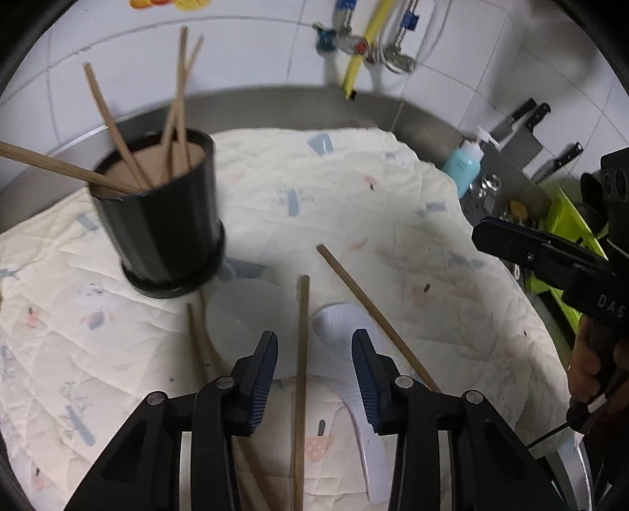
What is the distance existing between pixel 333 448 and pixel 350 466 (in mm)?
21

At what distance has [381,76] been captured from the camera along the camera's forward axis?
36.5 centimetres

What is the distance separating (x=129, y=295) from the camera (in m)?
0.175

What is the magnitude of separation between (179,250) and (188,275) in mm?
33

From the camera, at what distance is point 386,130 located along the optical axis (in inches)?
19.00

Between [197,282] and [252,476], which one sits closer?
[252,476]

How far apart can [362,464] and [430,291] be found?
0.191m

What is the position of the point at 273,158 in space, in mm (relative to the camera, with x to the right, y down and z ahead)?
(-59, -162, 315)

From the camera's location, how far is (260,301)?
0.185m

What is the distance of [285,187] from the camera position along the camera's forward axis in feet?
0.986

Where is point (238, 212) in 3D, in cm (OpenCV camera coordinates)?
(-8.7, -6.9, 26.0)

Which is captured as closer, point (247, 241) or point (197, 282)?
point (197, 282)

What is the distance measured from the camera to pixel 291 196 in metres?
0.292

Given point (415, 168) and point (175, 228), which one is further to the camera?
point (415, 168)

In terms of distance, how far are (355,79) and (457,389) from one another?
0.508 metres

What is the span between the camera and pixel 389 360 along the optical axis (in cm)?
9.2

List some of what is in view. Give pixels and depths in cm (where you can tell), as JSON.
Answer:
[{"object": "white rice paddle", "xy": [346, 355]}, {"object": "quilted cloth", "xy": [354, 204], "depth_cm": 31.0}, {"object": "black utensil holder", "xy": [161, 220], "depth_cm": 12.9}, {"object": "translucent spoon", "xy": [252, 315], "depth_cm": 17.7}]

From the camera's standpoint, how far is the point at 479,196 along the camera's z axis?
0.480 m
